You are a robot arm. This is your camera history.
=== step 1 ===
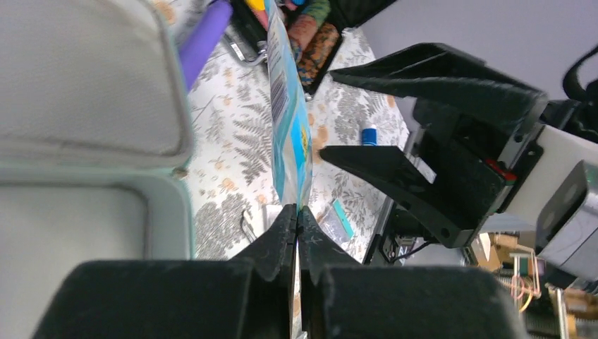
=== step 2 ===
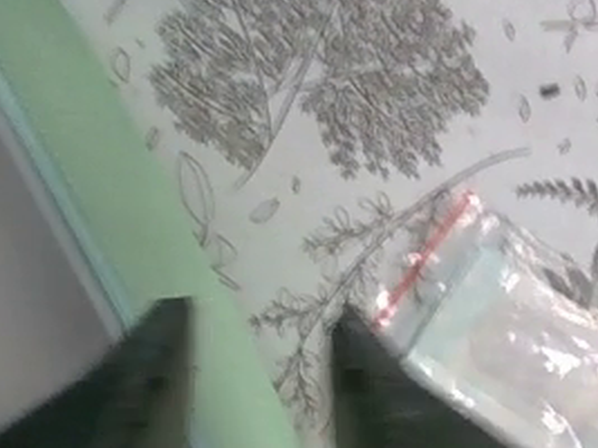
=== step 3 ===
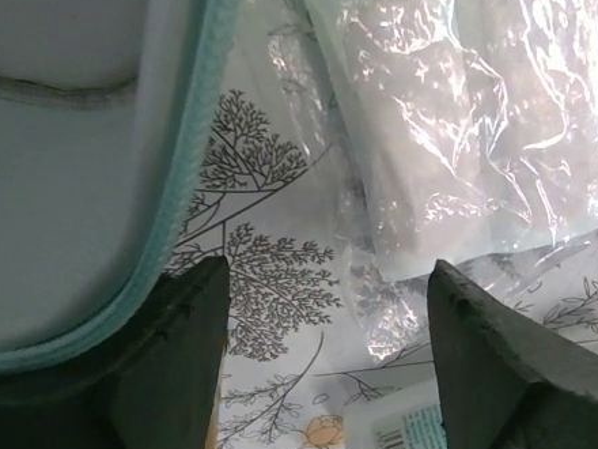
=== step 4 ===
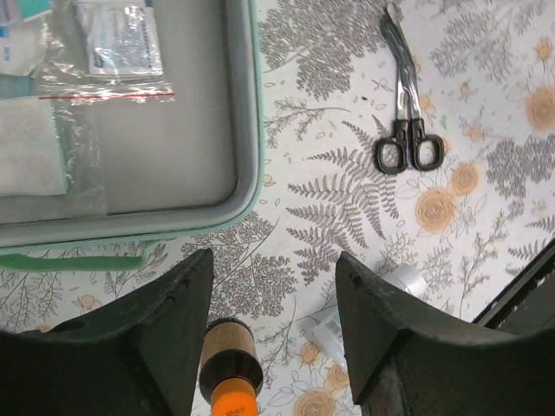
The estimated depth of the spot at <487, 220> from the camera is 35.6 cm.
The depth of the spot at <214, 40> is 28.8 cm.
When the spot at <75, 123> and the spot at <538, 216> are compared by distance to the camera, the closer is the spot at <75, 123>.
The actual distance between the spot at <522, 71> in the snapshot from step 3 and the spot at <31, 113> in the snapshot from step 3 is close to 11.6 cm.
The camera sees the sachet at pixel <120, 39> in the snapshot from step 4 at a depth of 26.5 cm.
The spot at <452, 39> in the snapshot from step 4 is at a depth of 33.2 cm.
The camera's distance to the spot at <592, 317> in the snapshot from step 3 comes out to 19.8 cm.
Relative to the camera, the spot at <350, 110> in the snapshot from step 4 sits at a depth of 32.1 cm.
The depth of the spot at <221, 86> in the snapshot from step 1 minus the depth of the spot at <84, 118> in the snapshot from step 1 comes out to 18.9 cm.
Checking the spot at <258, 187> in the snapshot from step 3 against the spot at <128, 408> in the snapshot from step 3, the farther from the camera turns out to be the spot at <258, 187> in the snapshot from step 3.
